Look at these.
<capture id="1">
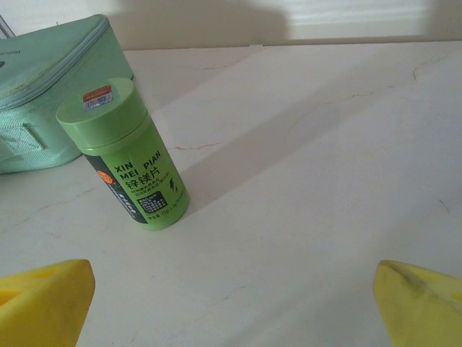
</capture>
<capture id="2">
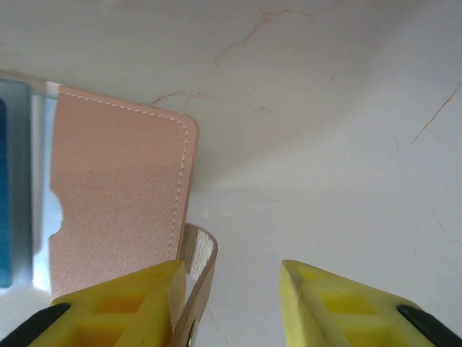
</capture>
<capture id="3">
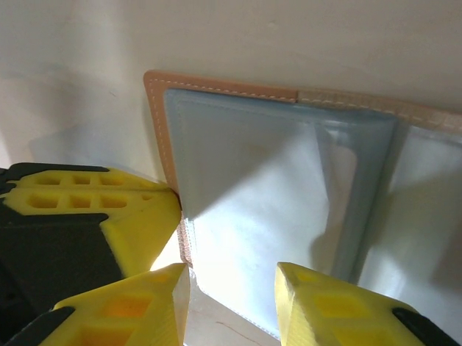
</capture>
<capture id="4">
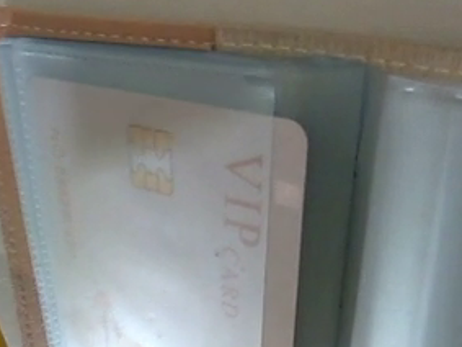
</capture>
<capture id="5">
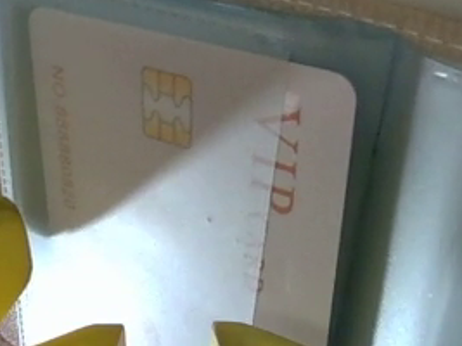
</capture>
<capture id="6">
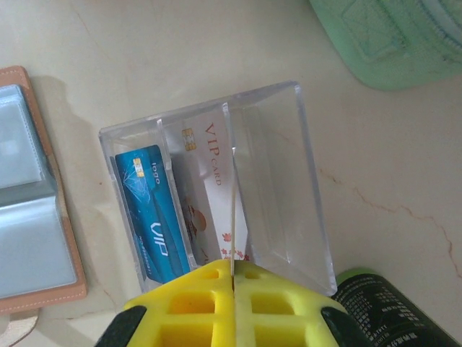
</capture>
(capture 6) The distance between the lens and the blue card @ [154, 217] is 16.4 cm.
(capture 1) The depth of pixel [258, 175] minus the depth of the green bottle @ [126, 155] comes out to 6.7 cm.
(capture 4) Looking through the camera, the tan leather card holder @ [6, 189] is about 14.6 cm away.
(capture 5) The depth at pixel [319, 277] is 10.0 cm.
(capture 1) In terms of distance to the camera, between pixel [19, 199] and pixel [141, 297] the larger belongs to pixel [19, 199].
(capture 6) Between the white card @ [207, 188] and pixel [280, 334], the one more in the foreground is pixel [280, 334].
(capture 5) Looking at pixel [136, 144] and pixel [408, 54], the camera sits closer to pixel [408, 54].
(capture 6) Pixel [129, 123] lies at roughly 18.0 cm from the camera.
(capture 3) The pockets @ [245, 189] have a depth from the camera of 9.4 cm.
